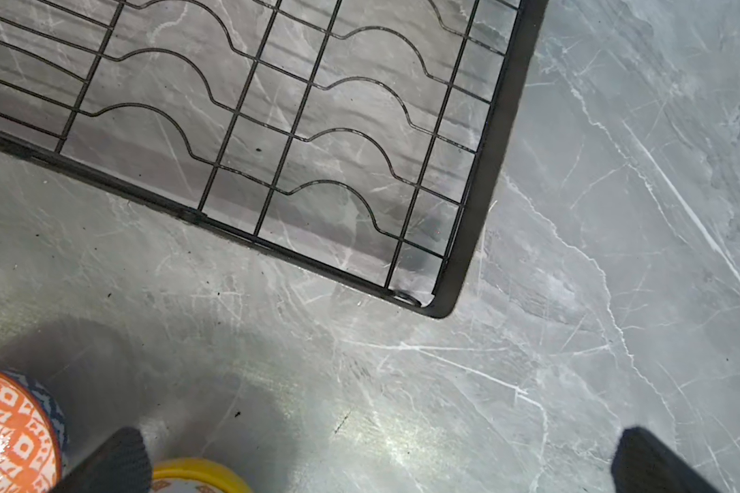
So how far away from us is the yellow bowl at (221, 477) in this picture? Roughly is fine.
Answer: 255 millimeters
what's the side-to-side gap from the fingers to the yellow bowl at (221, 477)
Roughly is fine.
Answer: 90 millimeters to the left
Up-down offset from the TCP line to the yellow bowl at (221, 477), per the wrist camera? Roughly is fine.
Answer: 161 millimeters down
